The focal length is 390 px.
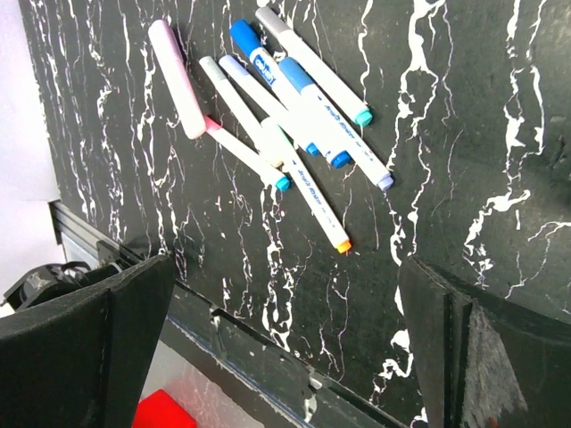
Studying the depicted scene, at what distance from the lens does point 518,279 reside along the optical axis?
21.5 cm

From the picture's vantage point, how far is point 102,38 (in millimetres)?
486

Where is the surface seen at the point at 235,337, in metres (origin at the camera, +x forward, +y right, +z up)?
(0.453, -0.057, -0.144)

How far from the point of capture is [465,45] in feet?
0.670

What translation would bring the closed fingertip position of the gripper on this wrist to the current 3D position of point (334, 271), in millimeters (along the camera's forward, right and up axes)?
(165, 40, -28)

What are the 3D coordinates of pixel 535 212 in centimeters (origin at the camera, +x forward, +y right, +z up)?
(20.0, 13.5, 0.1)

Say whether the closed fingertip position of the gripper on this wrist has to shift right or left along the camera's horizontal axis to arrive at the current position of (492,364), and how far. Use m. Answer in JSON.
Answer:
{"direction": "right", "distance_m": 0.042}

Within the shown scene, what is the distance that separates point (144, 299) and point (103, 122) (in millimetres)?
490

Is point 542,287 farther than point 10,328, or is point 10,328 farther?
point 542,287

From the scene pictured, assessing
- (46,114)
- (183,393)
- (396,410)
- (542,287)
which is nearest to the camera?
(542,287)

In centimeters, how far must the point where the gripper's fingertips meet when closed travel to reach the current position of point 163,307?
4.7

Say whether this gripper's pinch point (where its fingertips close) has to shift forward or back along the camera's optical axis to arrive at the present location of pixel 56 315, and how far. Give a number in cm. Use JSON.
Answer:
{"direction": "back", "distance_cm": 6.2}

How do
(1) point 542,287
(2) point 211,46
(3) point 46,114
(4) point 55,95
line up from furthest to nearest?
(3) point 46,114 → (4) point 55,95 → (2) point 211,46 → (1) point 542,287

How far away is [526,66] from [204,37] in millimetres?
267

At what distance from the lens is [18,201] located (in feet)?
2.490

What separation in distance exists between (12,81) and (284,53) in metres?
0.630

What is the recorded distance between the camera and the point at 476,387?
0.271 feet

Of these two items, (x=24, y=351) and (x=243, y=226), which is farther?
(x=243, y=226)

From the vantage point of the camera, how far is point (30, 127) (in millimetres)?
735

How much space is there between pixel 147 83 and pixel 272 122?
205 mm

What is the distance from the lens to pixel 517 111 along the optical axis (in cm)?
19.5

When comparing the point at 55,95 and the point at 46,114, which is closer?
the point at 55,95

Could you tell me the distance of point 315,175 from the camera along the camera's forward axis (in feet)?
0.991

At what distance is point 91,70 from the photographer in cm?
53.0

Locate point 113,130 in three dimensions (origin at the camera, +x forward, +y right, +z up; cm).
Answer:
(52.9, -22.9, 11.2)

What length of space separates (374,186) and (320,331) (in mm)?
149

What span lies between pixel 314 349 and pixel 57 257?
2.317 ft
